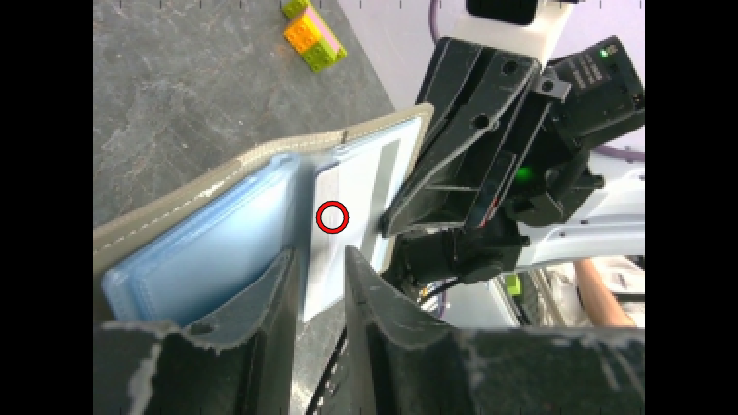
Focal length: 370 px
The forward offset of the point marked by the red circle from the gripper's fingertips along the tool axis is 1 cm.
